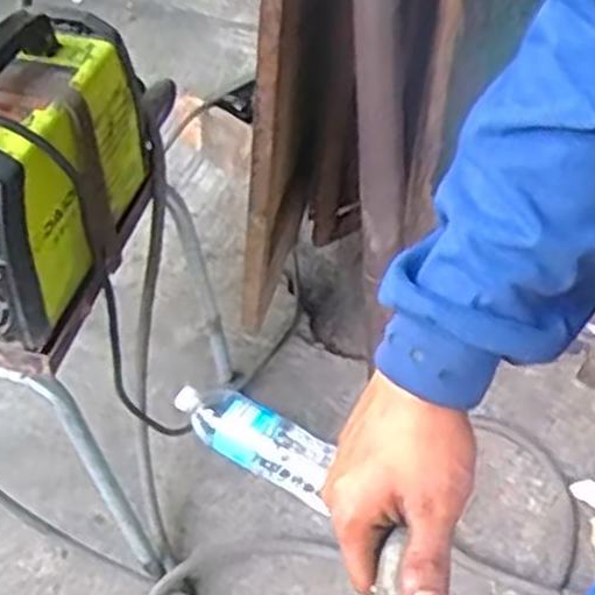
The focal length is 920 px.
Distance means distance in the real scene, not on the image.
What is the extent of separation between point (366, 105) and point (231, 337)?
40.0cm

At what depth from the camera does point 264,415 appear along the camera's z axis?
1096mm

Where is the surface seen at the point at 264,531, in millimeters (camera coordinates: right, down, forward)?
(-39, 275, 1072)

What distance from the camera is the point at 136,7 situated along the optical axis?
1.86 m

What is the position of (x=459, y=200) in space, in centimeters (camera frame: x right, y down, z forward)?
(7.7, -4.6, 45.2)

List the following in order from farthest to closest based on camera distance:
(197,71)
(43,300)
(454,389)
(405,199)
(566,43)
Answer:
(197,71) > (405,199) > (43,300) > (454,389) > (566,43)

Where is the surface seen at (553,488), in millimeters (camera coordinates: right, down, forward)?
(313, 235, 1151)

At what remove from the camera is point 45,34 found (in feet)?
2.64

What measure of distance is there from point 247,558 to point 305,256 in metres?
0.52

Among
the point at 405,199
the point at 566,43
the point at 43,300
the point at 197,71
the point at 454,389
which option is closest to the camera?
the point at 566,43

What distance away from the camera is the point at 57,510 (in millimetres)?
1080

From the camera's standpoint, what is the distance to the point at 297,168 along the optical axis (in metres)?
1.23

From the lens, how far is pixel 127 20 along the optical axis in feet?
5.96

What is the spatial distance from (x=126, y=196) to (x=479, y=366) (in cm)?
55.6

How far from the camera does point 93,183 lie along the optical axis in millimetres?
839

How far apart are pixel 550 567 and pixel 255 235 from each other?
51.4 cm

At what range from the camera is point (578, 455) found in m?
1.20

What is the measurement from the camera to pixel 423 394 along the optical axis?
0.46m

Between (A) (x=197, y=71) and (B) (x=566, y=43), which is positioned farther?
(A) (x=197, y=71)

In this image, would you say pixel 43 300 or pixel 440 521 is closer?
pixel 440 521

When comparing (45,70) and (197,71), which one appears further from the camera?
(197,71)

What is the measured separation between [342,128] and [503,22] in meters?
0.32

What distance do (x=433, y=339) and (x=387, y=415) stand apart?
45 mm
